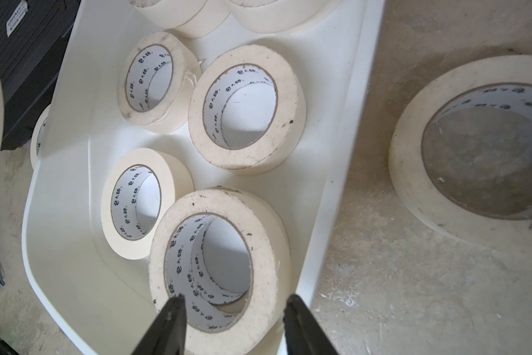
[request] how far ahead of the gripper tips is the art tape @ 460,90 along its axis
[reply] 11.2 centimetres.
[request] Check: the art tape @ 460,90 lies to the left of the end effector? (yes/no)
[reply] No.
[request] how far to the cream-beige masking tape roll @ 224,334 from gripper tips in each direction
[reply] 0.6 centimetres left, 9.0 centimetres down, 4.7 centimetres forward.
